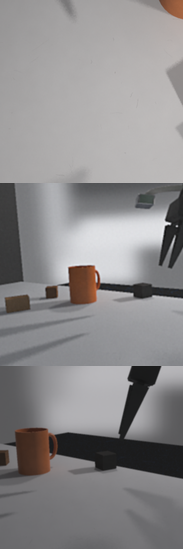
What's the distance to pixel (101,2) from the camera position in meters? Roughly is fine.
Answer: 0.28
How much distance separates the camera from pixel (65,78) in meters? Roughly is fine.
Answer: 0.27
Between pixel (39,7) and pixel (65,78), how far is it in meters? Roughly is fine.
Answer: 0.11
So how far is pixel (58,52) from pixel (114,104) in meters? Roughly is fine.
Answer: 0.10
